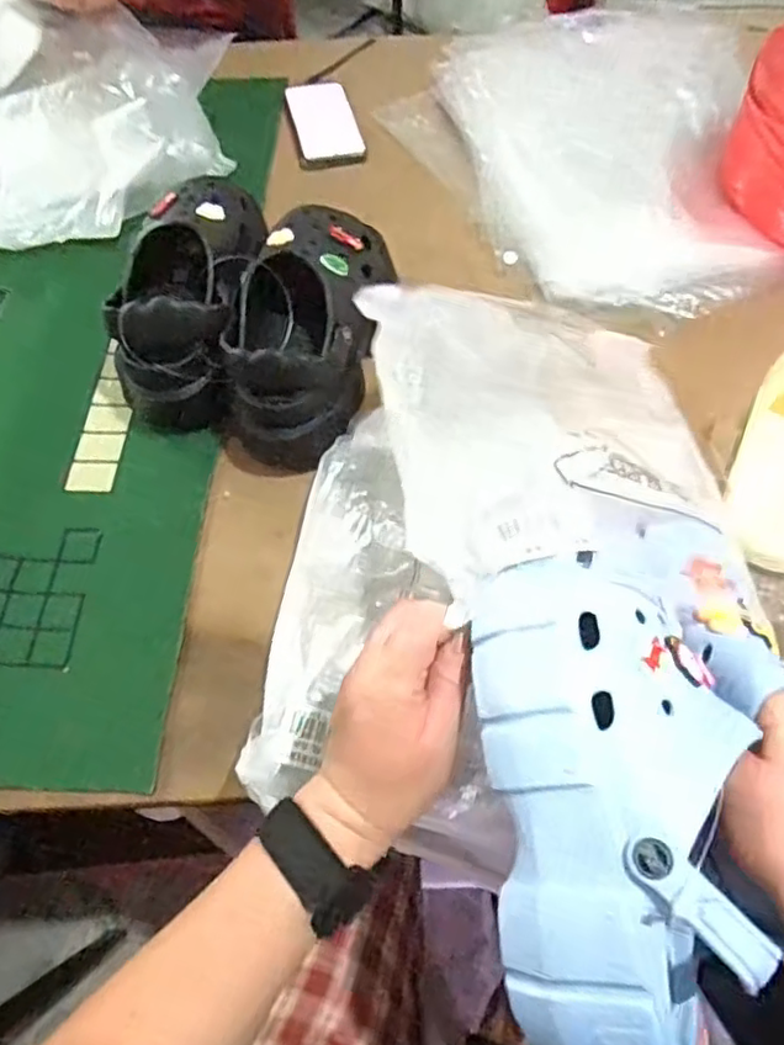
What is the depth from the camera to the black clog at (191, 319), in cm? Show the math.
Opposite edges: (209, 177), (150, 428)
Physical size across the view ≈ 22.8 cm
Size in the image = √((209 − 150)² + (428 − 177)²) = 258 px
Focal length ≈ 750 px
Depth = focal length × physical size / size in the image = 750 × 22.8 / 258 = 66.3 cm
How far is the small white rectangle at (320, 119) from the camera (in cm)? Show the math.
Opposite edges: (313, 83), (336, 165)
Physical size across the view ≈ 10.0 cm
Size in the image = √((336 − 313)² + (165 − 83)²) = 85 px
Depth = focal length × physical size / size in the image = 750 × 10.0 / 85 = 88.2 cm
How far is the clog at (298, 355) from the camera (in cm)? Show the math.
Opposite edges: (338, 209), (268, 467)
Physical size across the view ≈ 22.9 cm
Size in the image = √((338 − 268)² + (467 − 209)²) = 267 px
Depth = focal length × physical size / size in the image = 750 × 22.9 / 267 = 64.3 cm
